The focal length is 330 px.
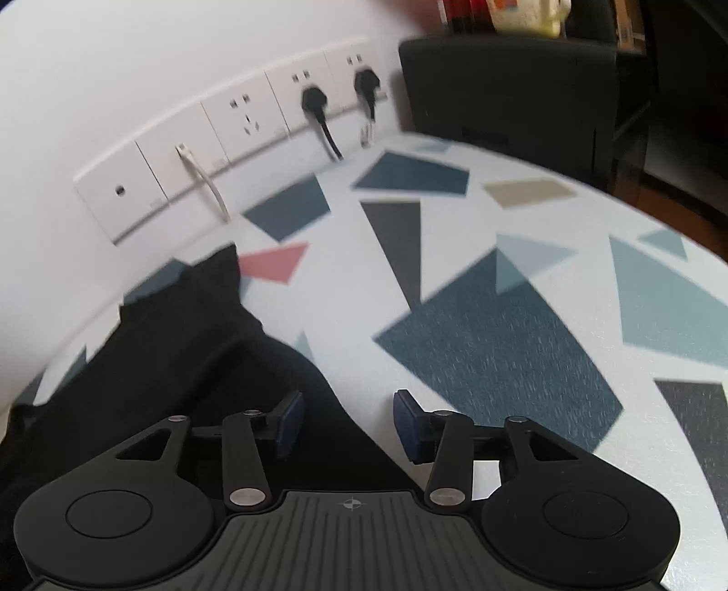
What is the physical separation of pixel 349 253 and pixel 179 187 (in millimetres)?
227

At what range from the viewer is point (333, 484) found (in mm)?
127

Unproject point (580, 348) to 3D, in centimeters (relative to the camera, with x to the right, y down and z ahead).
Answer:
(13.3, 1.7, 15.9)

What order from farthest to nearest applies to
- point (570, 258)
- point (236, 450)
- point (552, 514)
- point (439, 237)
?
point (439, 237) → point (570, 258) → point (236, 450) → point (552, 514)

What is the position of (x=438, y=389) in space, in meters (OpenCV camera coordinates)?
(0.049, 0.038, 0.171)

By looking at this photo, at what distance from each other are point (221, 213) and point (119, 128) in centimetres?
16.8

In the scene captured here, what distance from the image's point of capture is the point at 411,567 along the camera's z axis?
4.0 cm

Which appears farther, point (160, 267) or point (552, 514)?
point (160, 267)

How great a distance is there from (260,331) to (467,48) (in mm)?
368

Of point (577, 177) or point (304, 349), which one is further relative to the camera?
point (577, 177)

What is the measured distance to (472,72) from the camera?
29.0 cm

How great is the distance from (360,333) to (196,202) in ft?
0.91

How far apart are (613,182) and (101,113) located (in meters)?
0.54

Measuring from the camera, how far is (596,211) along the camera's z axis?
8.88 inches

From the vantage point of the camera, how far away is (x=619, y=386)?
0.14m

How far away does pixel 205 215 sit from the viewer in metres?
0.37

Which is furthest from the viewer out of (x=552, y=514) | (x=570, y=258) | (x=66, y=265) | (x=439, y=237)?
(x=66, y=265)

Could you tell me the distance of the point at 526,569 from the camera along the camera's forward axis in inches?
1.39

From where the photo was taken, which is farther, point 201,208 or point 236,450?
point 201,208

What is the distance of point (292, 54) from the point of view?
315 mm

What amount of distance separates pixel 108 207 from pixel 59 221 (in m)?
0.06

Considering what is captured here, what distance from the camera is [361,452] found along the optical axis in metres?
0.14

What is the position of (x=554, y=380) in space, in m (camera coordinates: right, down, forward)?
(0.111, 0.033, 0.153)
